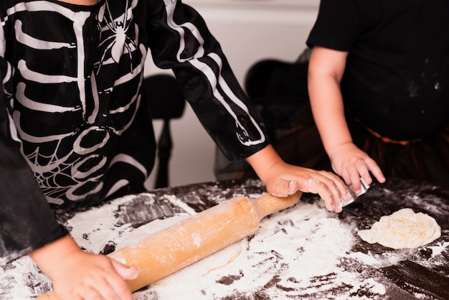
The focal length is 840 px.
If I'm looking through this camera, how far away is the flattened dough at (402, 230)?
roughly 46.0 inches
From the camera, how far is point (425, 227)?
roughly 46.5 inches
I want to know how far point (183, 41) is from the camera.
roughly 49.9 inches
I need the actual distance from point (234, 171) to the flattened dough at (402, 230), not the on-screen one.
roughly 16.8 inches
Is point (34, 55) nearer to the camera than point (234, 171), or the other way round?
point (34, 55)
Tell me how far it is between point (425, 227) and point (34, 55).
roughly 22.9 inches
